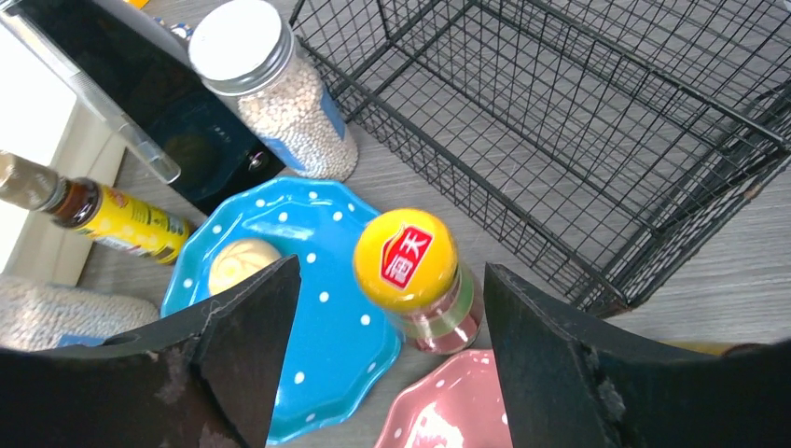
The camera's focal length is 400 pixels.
[request] camera to the yellow-capped bottle @ 405,259 distance pls
A: 51.5 centimeters B: 24.6 centimeters C: 107.7 centimeters D: 11.8 centimeters
[reply] D: 11.8 centimeters
